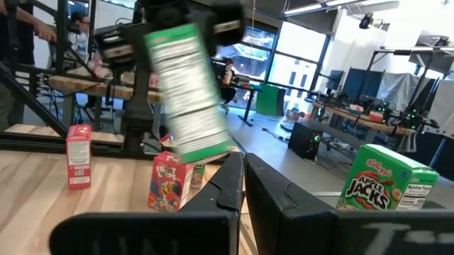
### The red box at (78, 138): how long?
~13.9 centimeters

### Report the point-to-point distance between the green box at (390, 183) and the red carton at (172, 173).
~35.7 centimeters

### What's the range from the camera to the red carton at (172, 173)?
~46.3 centimeters

